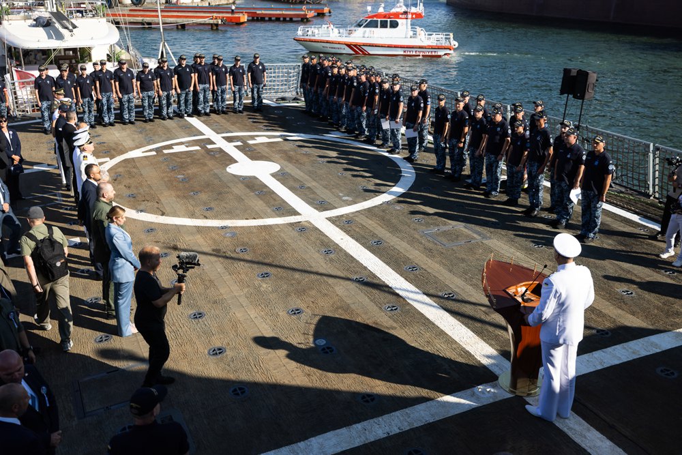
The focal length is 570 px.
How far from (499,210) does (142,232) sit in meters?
7.04

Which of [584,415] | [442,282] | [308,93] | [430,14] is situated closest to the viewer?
[584,415]

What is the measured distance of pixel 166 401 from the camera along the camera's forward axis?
244 inches

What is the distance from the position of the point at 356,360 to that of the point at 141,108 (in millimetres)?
16116

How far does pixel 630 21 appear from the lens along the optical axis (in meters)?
55.5

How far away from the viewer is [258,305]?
26.7 ft

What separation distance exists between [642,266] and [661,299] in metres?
1.15

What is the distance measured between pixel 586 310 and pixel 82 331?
6910 mm

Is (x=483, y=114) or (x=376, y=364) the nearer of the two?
(x=376, y=364)

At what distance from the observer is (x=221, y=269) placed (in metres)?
9.16

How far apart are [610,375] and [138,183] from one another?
10.3m

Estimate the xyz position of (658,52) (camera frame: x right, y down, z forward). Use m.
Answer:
(25.95, -14.33, 46.53)

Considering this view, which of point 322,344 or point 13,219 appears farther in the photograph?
point 13,219

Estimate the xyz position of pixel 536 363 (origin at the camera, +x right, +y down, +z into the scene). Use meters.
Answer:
(2.14, 1.50, 6.24)

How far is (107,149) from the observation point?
15320mm

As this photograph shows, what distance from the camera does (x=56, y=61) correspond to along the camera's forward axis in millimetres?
21047

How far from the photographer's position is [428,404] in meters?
6.21

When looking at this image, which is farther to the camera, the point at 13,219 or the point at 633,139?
the point at 633,139

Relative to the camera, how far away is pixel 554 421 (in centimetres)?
596

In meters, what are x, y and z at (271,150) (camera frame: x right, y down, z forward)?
(-1.91, -2.10, 15.52)

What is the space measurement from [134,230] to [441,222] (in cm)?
579

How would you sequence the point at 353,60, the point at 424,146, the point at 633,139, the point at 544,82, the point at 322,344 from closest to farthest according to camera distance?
the point at 322,344, the point at 633,139, the point at 424,146, the point at 544,82, the point at 353,60

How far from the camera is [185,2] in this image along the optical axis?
230 feet
